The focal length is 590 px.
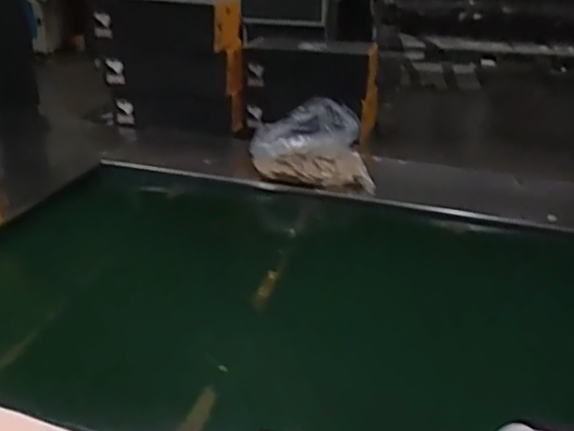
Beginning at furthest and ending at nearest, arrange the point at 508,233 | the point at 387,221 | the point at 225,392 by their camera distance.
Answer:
the point at 387,221 > the point at 508,233 > the point at 225,392

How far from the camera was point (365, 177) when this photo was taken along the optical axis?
1.383 meters

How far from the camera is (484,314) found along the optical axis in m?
1.222

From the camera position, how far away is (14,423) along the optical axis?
2.250ft

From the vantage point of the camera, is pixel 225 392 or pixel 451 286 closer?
pixel 225 392

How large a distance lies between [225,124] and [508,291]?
90.9 centimetres

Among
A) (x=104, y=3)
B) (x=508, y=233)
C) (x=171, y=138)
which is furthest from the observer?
(x=171, y=138)

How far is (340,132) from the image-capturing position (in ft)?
4.782

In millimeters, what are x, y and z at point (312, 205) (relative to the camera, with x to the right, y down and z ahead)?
(61, -24, 1396)

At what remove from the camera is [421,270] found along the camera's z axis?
128.5 centimetres

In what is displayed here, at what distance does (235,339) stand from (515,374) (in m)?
0.553

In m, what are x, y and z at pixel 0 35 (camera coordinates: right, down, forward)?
(-1.012, -0.636, 2.088)

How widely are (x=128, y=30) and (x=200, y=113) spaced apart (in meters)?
0.295

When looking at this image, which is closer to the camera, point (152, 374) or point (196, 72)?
point (152, 374)

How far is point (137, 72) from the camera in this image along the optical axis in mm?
1666

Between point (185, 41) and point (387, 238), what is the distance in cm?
76.9

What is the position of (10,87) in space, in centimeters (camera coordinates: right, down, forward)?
(-101.5, -46.9, 216.8)

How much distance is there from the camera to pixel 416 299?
126.1cm

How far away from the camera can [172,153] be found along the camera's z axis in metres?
1.781

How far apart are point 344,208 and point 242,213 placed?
0.800 ft

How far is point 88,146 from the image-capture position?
5.844 feet

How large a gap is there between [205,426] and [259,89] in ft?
3.691

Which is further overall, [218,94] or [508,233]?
[218,94]
